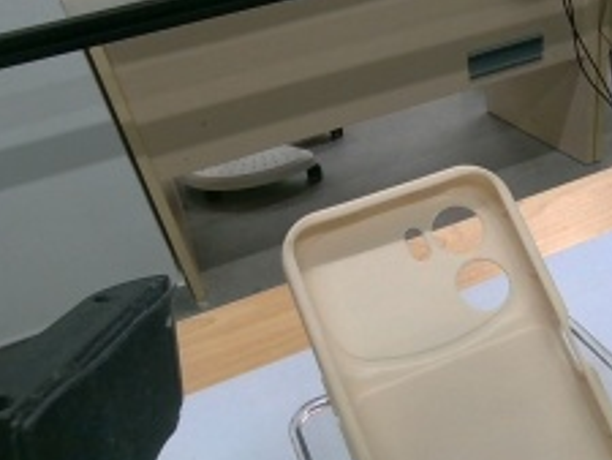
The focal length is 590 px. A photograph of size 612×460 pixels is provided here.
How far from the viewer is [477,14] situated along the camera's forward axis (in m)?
1.370

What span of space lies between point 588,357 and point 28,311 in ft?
4.638

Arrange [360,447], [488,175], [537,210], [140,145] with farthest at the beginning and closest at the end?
[140,145], [537,210], [488,175], [360,447]

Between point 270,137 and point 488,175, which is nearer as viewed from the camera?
point 488,175

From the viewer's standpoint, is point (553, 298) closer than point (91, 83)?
Yes

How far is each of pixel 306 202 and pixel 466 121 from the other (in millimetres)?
688

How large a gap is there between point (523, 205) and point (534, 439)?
280 mm

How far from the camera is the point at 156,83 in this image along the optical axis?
127.4 cm

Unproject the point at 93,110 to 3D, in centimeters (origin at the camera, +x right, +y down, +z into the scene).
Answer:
(-41.1, -23.4, 123.9)

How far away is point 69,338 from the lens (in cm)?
7.6

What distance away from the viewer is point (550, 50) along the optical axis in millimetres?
1463

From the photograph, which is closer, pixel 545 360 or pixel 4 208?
pixel 545 360

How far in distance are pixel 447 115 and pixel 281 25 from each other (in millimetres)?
1050

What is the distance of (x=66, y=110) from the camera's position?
4.026ft

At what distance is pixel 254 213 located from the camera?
1862 mm

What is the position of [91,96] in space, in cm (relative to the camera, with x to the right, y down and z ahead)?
(-41.1, -25.7, 122.6)

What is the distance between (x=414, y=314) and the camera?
0.193 m

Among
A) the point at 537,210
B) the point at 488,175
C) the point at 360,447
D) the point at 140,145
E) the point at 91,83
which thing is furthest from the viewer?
the point at 140,145

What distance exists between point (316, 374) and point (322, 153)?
1.849 metres

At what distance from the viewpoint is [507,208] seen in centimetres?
19.5

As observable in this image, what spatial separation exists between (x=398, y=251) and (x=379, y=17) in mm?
1221

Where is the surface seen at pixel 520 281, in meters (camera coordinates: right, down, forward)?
(0.073, 0.018, 0.193)

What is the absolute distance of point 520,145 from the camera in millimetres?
1840
